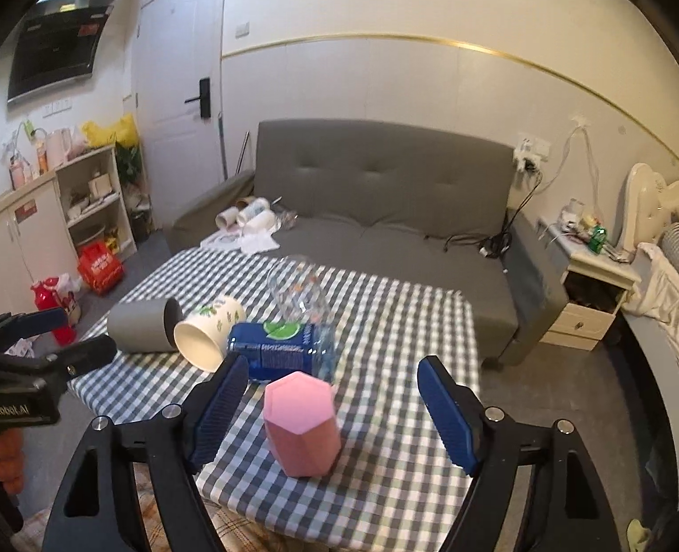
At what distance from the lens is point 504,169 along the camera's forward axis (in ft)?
3.001

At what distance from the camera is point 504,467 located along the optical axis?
0.047 meters

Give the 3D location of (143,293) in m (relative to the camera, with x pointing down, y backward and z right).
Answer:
(0.029, -0.409, -0.360)

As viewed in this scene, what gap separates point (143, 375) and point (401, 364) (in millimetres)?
337

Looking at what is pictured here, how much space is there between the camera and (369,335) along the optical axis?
13.99 inches

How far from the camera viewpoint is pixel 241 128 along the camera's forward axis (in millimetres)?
1271

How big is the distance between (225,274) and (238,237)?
2.049 ft

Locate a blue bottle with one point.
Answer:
(281,350)

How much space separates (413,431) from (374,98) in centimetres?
123.3

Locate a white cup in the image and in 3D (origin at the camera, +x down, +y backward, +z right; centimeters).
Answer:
(210, 335), at (6.3, -26.6, -13.8)

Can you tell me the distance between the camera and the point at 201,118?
128.9 centimetres

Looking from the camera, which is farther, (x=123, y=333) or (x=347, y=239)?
(x=347, y=239)

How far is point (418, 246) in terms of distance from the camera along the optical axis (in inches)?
40.11

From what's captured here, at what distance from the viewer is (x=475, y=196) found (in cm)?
99.0

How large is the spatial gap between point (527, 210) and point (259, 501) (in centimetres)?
139.8

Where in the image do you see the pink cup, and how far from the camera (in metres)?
(301, 426), 0.158 metres

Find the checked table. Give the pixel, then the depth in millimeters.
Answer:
(405, 333), 364 millimeters

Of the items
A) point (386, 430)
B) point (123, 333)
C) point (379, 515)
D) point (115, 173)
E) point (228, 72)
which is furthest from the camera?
point (115, 173)

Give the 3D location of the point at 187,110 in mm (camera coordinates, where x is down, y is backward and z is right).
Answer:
(-1042, -1275, -934)

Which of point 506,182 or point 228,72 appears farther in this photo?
point 228,72

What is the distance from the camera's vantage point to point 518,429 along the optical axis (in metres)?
0.060

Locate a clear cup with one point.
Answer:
(296, 293)

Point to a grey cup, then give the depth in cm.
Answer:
(143, 326), 27.2 cm
